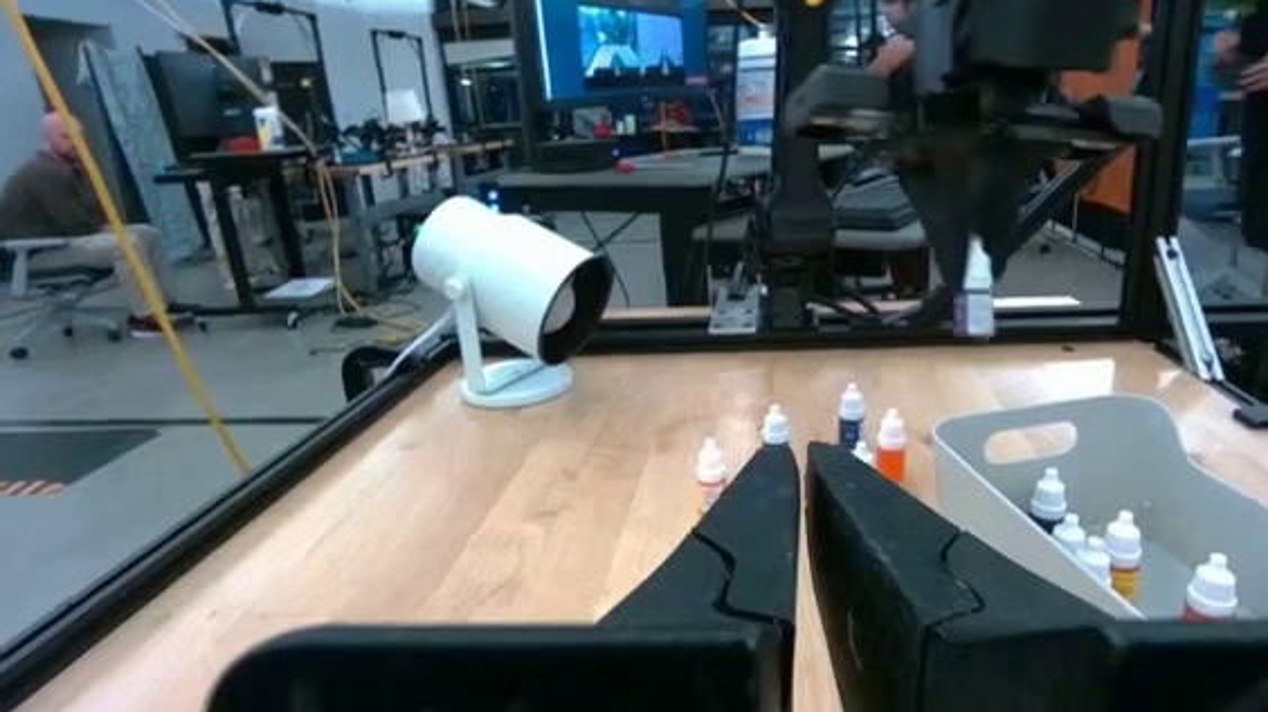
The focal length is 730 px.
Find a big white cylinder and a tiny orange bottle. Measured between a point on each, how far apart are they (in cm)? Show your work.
Big white cylinder: at (536, 279), depth ~ 58.3 cm
Tiny orange bottle: at (891, 427), depth ~ 48.7 cm
Difference in the image plane ~ 28.3 cm
Depth difference = 58.3 - 48.7 = 9.6 cm
Total distance = sqrt(difference in the image plane**2 + depth difference**2) = sqrt(28.3**2 + 9.6**2) = 29.9 cm
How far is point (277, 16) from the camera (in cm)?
379.3
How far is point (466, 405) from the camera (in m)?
0.651
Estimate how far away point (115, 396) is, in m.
2.705
